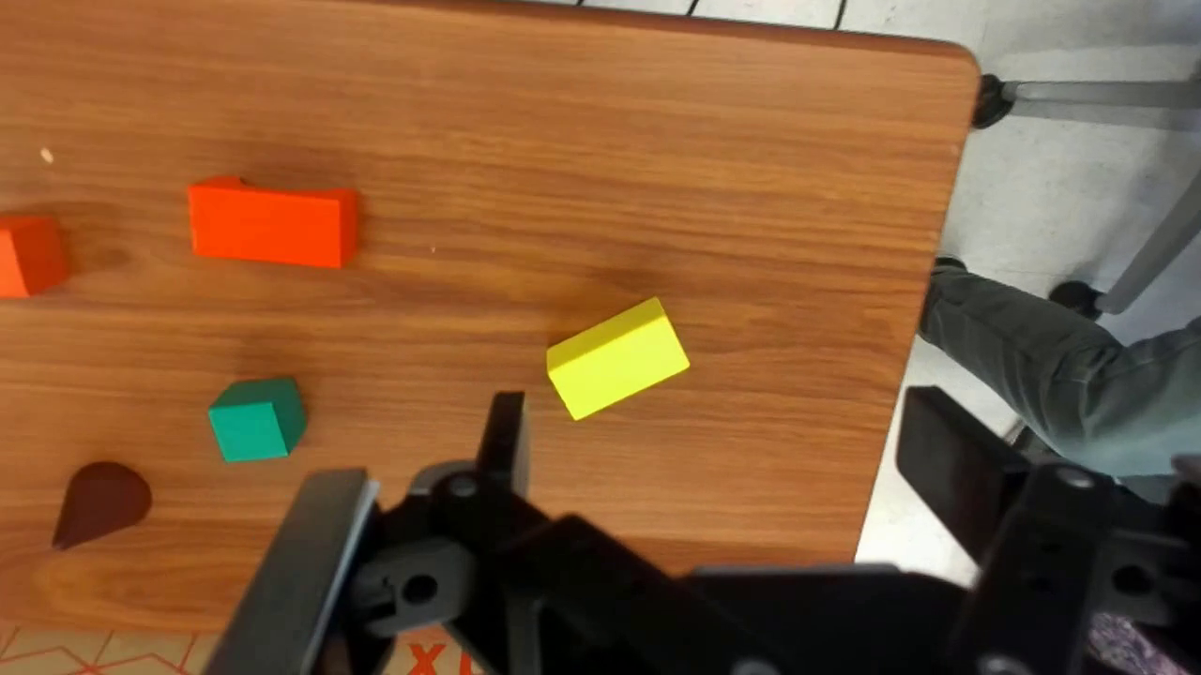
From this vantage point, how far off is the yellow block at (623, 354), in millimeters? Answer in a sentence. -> The camera is 309 mm from the yellow block at (623, 354).
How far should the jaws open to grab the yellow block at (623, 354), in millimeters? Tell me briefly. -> Probably around 36 mm.
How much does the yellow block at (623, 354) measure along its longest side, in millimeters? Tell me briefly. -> Approximately 59 mm.
